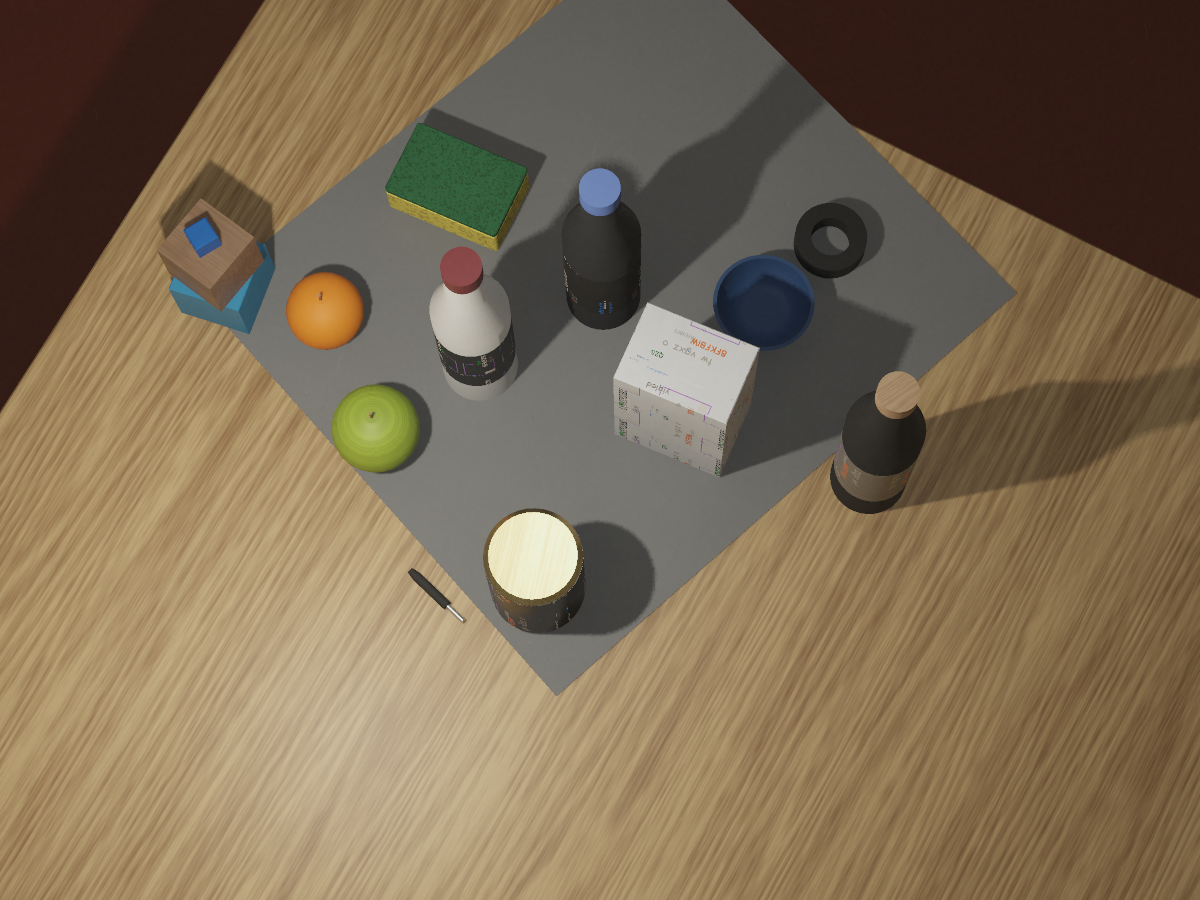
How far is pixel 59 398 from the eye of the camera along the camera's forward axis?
1.96 m

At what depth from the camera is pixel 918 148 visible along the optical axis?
118.90 inches

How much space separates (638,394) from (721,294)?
0.586ft

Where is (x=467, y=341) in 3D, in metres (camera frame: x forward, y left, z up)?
(1.817, 0.098, 0.080)

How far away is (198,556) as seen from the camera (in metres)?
1.93

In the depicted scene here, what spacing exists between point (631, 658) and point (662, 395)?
8.94 inches

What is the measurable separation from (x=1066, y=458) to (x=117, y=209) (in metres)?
1.47

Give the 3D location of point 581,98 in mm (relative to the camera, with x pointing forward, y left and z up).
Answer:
(2025, 15, 290)

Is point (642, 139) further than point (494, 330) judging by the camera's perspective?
Yes

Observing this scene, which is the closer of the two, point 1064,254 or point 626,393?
point 626,393

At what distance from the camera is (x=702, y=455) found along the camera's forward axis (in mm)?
1896

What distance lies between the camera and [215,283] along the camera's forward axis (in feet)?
6.13

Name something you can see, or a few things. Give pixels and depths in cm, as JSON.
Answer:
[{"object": "can", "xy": [535, 570], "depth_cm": 180.5}, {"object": "block", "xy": [202, 237], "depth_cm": 185.5}]

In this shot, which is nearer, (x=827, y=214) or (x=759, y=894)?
(x=759, y=894)

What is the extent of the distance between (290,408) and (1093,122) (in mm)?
1419

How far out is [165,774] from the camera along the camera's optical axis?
6.166 feet

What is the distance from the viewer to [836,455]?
1.87m

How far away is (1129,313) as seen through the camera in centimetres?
197.0
